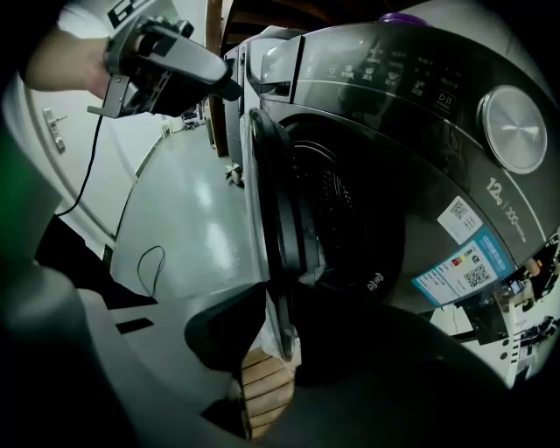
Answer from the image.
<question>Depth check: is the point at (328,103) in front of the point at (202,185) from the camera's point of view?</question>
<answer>Yes</answer>
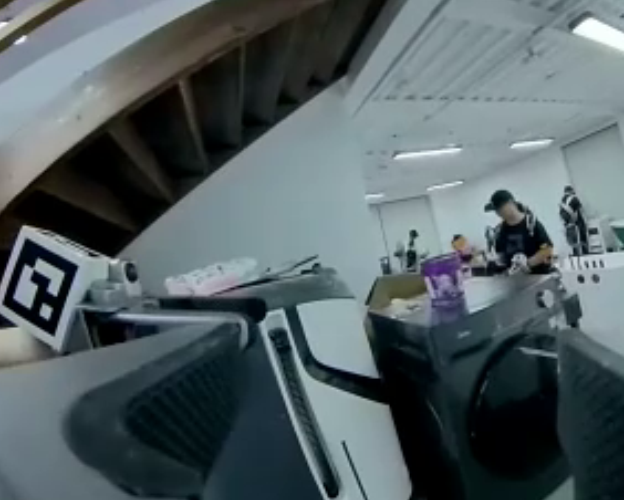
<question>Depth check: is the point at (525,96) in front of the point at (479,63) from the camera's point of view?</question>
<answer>No</answer>
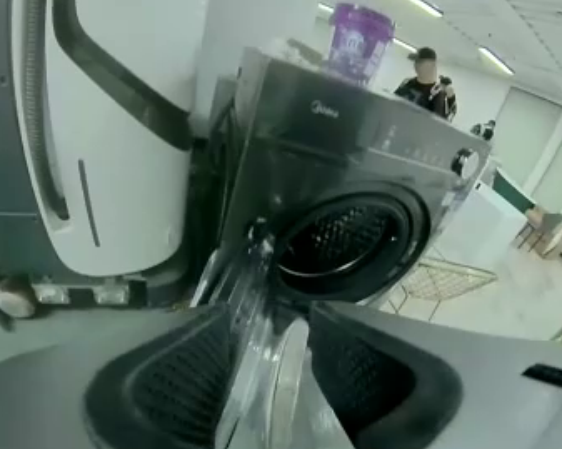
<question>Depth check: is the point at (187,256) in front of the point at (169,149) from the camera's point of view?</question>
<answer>No</answer>
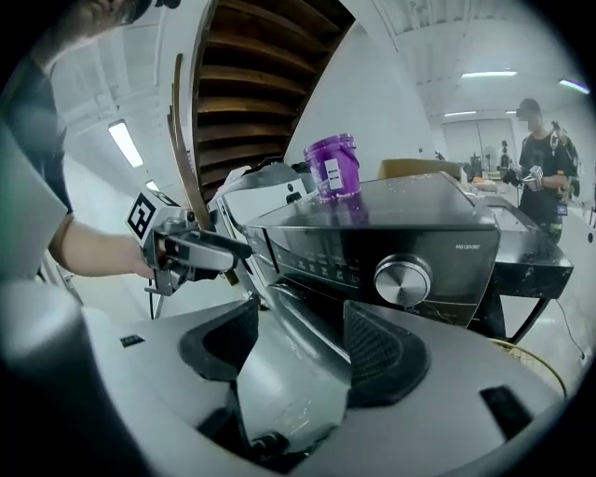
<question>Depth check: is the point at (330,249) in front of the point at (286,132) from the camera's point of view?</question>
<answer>Yes</answer>
